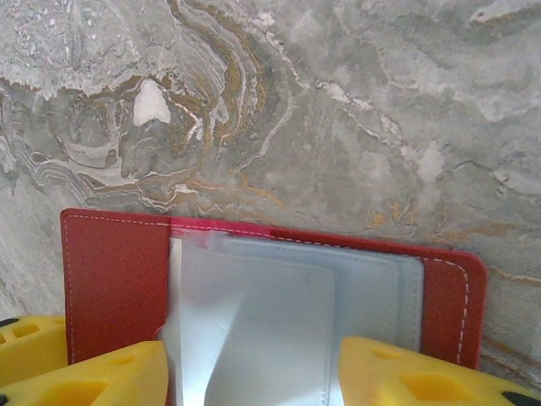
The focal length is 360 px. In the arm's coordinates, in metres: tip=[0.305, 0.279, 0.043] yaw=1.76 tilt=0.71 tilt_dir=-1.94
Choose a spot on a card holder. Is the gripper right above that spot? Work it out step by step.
Card holder: at (257, 313)
Where the gripper would land: (289, 331)
Gap right in the picture ≈ -0.012 m
Gap up in the picture ≈ 0.003 m
Picture right, in the arm's axes = (cos(yaw), sin(yaw)) = (cos(1.76), sin(1.76)) = (-0.188, 0.982)
Picture up, in the arm's axes = (-sin(yaw), cos(yaw)) = (-0.982, -0.188)
Move = gap right * picture right + gap up * picture up = -0.012 * (-0.188, 0.982) + 0.003 * (-0.982, -0.188) = (-0.001, -0.012) m
Target = tip + move = (0.305, 0.279) + (-0.001, -0.012) = (0.304, 0.267) m
Length of the move = sqrt((-0.001)^2 + (-0.012)^2) = 0.012 m
Lined up (within 0.02 m)? 0.012 < 0.02, so yes
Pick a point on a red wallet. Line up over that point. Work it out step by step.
Red wallet: at (114, 251)
Where the gripper would land: (289, 331)
Gap right in the picture ≈ -0.077 m
Gap up in the picture ≈ 0.019 m
Picture right, in the arm's axes = (cos(yaw), sin(yaw)) = (cos(1.76), sin(1.76)) = (-0.188, 0.982)
Picture up, in the arm's axes = (-sin(yaw), cos(yaw)) = (-0.982, -0.188)
Move = gap right * picture right + gap up * picture up = -0.077 * (-0.188, 0.982) + 0.019 * (-0.982, -0.188) = (-0.004, -0.079) m
Target = tip + move = (0.305, 0.279) + (-0.004, -0.079) = (0.301, 0.200) m
Length of the move = sqrt((-0.004)^2 + (-0.079)^2) = 0.079 m
Lined up to begin with (within 0.02 m)? 0.079 >= 0.02, so no
